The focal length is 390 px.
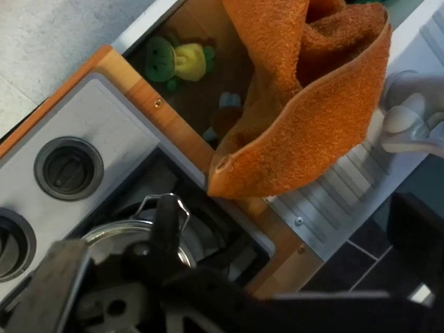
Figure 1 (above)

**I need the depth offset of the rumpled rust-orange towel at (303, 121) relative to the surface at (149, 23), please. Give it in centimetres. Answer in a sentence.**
Depth difference is -4 cm.

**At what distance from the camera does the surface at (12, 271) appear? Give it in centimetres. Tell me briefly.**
29 cm, roughly.

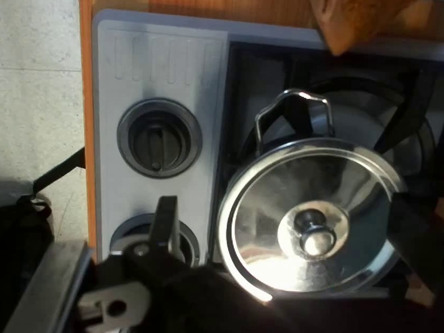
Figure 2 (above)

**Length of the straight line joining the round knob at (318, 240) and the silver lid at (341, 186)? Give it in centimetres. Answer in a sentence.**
It's about 3 cm.

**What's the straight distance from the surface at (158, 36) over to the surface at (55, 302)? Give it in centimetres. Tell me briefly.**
Somewhere around 16 cm.

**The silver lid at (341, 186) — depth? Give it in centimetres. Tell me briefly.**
Looks like 19 cm.

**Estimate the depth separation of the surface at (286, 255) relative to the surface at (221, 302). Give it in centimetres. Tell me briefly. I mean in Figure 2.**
Close to 12 cm.

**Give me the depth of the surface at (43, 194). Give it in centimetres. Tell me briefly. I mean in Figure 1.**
Approximately 30 cm.

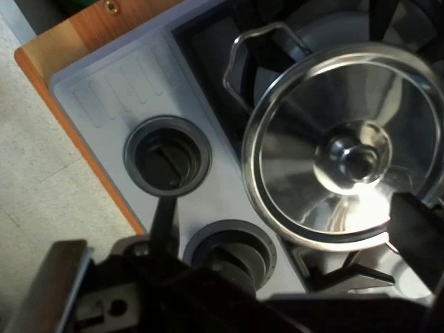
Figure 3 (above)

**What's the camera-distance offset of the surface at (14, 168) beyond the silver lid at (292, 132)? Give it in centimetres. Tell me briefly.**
About 75 cm.

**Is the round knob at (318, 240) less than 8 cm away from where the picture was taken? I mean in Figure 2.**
No

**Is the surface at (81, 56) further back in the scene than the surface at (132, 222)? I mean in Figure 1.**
Yes

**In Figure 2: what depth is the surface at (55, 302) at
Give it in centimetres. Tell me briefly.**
Roughly 9 cm.

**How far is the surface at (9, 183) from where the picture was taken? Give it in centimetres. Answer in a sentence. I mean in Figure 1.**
The surface at (9, 183) sits about 29 cm away.

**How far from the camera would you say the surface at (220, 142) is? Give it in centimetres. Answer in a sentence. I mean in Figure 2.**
The surface at (220, 142) sits about 23 cm away.

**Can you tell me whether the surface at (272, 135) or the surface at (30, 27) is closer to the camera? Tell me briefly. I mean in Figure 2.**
the surface at (272, 135)

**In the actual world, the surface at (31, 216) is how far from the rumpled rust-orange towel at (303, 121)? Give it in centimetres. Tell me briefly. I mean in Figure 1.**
21 cm or so.

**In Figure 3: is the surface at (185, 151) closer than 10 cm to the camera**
No

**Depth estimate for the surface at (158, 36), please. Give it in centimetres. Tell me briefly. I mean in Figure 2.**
21 cm.

